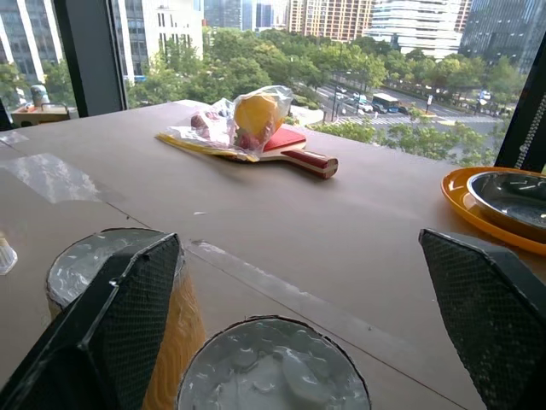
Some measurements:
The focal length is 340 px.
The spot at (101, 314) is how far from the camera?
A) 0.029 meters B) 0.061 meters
B)

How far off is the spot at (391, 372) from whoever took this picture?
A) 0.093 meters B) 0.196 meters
B)

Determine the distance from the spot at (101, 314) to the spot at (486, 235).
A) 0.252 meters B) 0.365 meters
B)

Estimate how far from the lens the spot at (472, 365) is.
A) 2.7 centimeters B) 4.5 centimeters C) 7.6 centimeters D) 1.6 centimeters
C)

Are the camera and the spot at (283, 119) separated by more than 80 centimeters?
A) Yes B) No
B)

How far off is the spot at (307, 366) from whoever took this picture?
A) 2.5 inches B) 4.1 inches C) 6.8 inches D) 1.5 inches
B)

